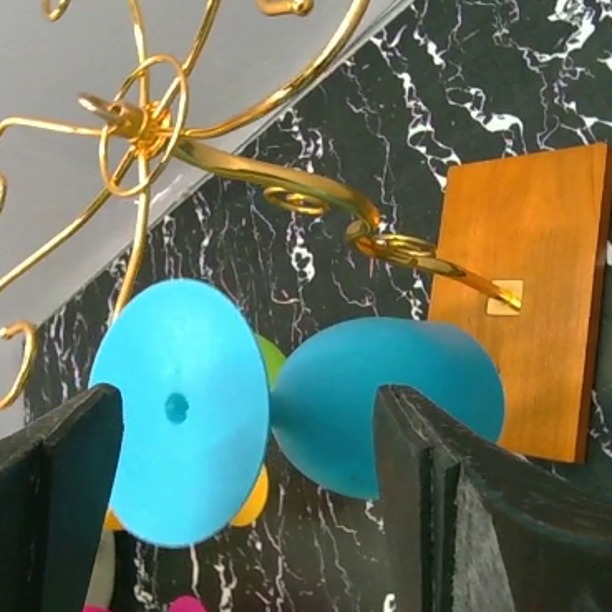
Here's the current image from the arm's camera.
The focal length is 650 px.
The gripper must shift which way to line up with the gold curl near (297, 5), left or right? Use a full sentence.
The gold curl near (297, 5) is positioned to the gripper's right.

Estimate depth: the gold curl near (297, 5). No need to be exact. Use a full sentence.
The depth of the gold curl near (297, 5) is 17 cm.

